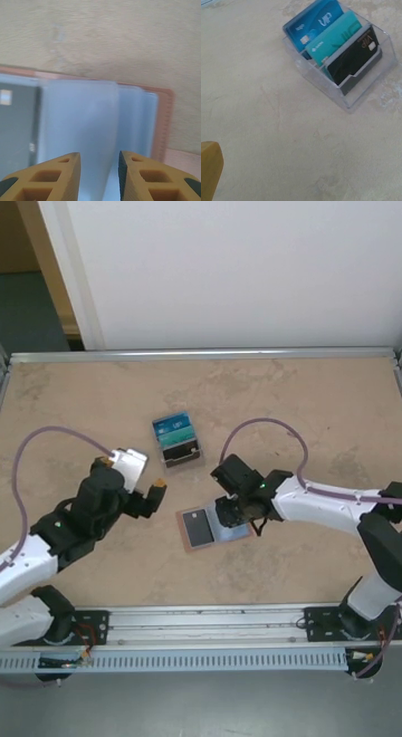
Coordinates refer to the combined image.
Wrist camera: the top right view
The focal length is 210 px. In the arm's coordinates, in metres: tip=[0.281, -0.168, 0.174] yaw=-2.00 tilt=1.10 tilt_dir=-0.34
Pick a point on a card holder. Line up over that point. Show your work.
Card holder: pixel (361, 73)
Spot straight below the gripper: (348, 192)
Gap right in the picture ≈ 0.027 m
Gap up in the picture ≈ 0.128 m
Picture right, in the arm's axes = (cos(yaw), sin(yaw)) = (cos(-2.00), sin(-2.00)) = (-0.416, -0.909)
Picture up, in the arm's axes = (-sin(yaw), cos(yaw)) = (0.909, -0.416)
Move = gap right × picture right + gap up × picture up = 0.027 × (-0.416, -0.909) + 0.128 × (0.909, -0.416) = (0.105, -0.078) m
New position = tip + move = (0.281, -0.168) + (0.105, -0.078) = (0.386, -0.246) m
Length of the move = √(0.105² + (-0.078)²) = 0.131 m
Lined up before moving (within 0.02 m)? 0.131 ≥ 0.02, so no
